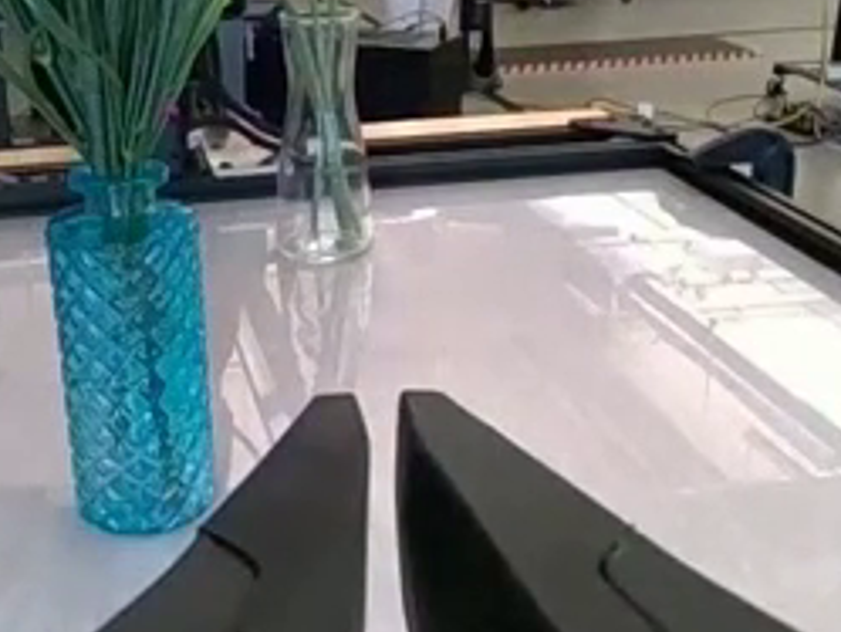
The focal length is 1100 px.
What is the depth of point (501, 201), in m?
0.747
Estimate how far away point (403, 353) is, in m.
0.536
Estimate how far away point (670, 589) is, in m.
0.066
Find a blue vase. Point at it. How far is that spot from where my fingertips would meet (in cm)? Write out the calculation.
Where the fingertips would meet: pixel (367, 455), depth ≈ 10.9 cm
Blue vase: pixel (126, 238), depth ≈ 37.6 cm
Ahead = object depth − fingertip depth = 37.6 − 10.9 = 26.7 cm
Right of the fingertips ≈ -5.7 cm
Down from the fingertips ≈ -2.9 cm
Distance = √(ahead² + right² + down²) = √(26.7² + (-5.7)² + (-2.9)²) = 27.5 cm
